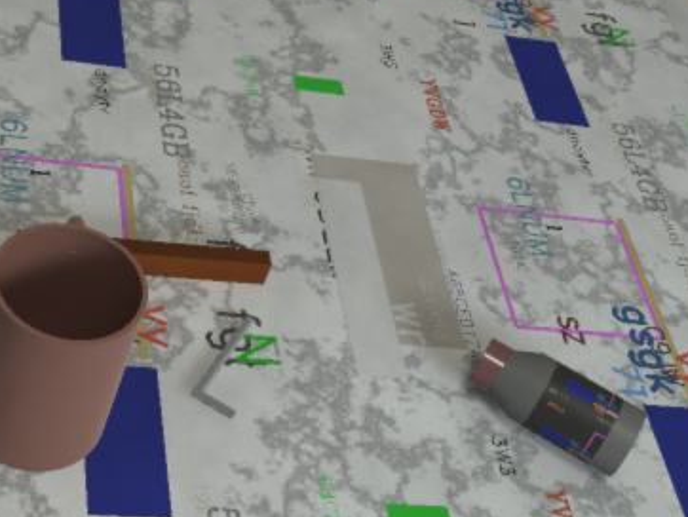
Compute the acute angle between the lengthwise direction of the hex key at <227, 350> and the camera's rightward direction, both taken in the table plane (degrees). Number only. 66
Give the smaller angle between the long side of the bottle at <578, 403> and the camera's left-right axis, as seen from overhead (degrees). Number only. 24
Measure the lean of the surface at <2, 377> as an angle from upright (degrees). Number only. 0
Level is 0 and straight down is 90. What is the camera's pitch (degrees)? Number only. 43
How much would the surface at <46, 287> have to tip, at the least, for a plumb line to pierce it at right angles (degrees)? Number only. 90
